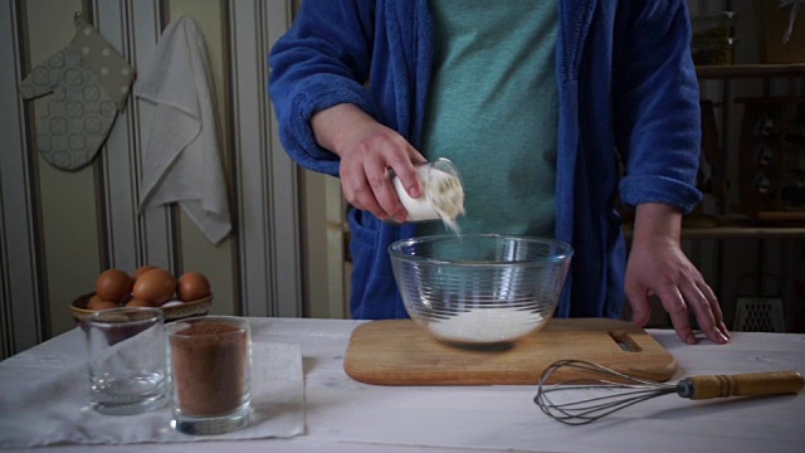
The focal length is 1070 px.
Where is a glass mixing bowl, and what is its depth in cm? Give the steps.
Position in the image: (481, 285)
Edges: (398, 285), (562, 286)
Size in pixels = √((562 - 398)² + (286 - 285)²) = 164 px
Physical size ≈ 16.7 cm
Distance from the camera = focal length × physical size / size in pixels = 1070 × 16.7 / 164 = 109.0 cm
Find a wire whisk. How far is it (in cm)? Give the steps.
Position in the image: (644, 390)
Edges: (533, 398), (803, 383)
Size in pixels = √((803 - 533)² + (398 - 383)²) = 270 px
Physical size ≈ 24.7 cm
Distance from the camera = focal length × physical size / size in pixels = 1070 × 24.7 / 270 = 97.9 cm
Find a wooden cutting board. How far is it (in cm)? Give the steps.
Position in the image: (502, 366)
Edges: (344, 361), (666, 351)
Size in pixels = √((666 - 344)² + (361 - 351)²) = 322 px
Physical size ≈ 32.5 cm
Distance from the camera = focal length × physical size / size in pixels = 1070 × 32.5 / 322 = 108.0 cm
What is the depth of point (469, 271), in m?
1.063
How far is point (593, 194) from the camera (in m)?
1.379
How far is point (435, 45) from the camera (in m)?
1.356
